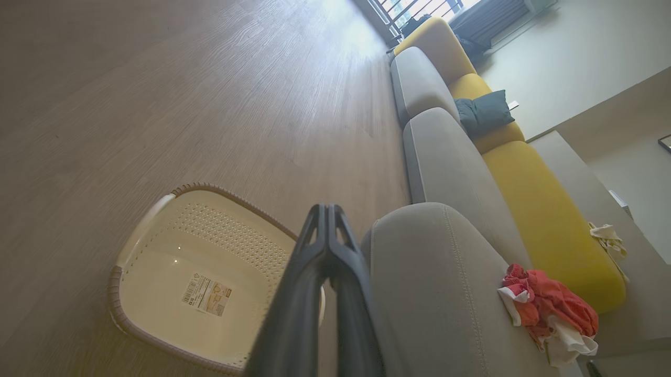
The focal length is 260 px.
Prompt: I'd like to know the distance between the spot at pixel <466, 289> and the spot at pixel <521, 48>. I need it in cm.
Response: 317.3 centimetres.

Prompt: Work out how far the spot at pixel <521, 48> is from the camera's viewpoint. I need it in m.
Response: 2.633 metres.

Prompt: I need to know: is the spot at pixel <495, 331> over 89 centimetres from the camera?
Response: No.

